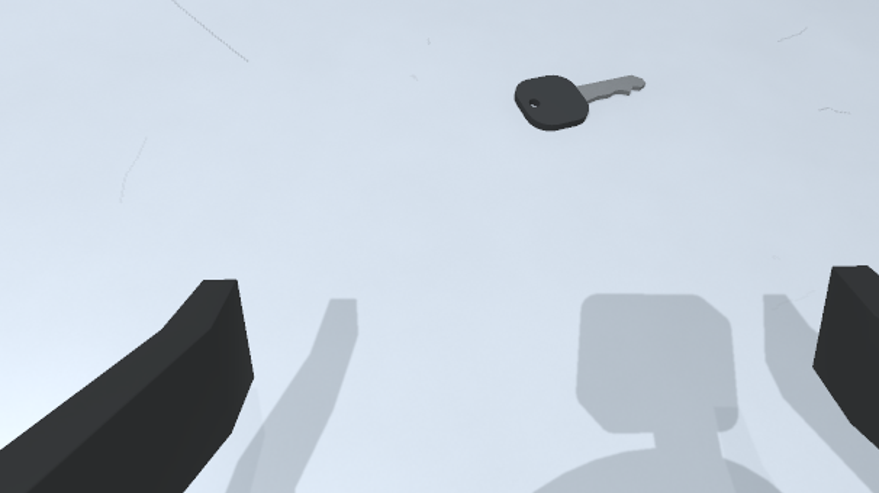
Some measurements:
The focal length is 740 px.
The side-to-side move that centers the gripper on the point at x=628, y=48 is 5.1 centimeters right.
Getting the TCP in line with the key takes 2.3 centimeters right and 0.2 centimeters up.
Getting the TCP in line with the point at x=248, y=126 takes 8.2 centimeters left and 0.1 centimeters up.
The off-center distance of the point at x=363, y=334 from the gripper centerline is 3.9 centimeters left.
